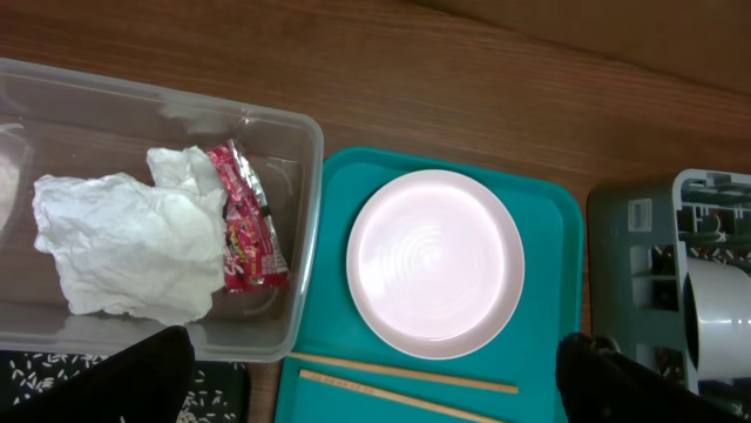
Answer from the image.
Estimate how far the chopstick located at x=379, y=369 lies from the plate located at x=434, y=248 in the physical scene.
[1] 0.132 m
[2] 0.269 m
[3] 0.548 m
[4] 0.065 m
1

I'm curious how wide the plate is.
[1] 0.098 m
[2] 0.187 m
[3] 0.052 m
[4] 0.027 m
2

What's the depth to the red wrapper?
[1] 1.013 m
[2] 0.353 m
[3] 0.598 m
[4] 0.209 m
2

